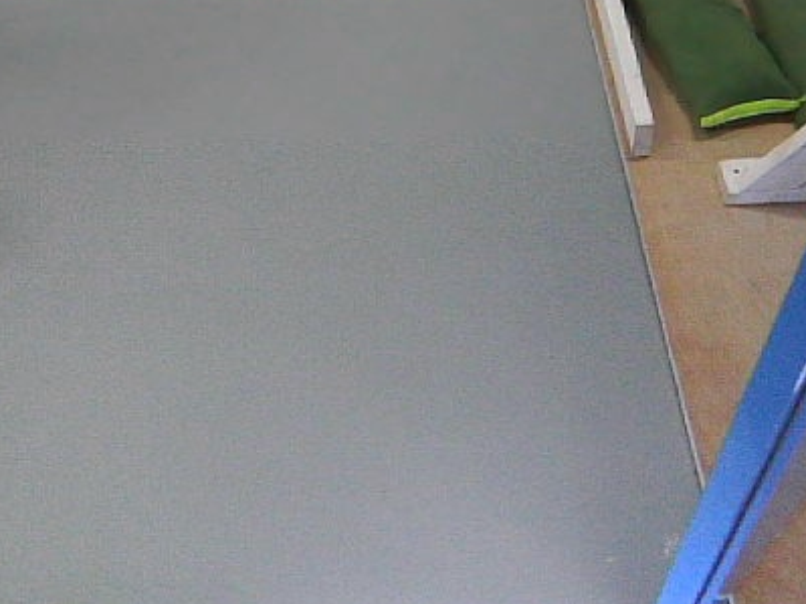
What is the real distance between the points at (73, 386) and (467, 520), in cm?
63.7
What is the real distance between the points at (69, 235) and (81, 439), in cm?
40.5
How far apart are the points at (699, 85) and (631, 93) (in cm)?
13.2
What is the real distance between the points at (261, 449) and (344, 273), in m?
0.330
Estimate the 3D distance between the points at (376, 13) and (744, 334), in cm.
102.3
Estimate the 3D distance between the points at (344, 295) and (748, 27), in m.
0.975
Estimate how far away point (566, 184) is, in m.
1.755
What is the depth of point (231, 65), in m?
1.968
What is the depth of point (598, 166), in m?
1.778
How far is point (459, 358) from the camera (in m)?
1.528
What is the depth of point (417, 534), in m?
1.339
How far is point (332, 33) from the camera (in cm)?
202.2
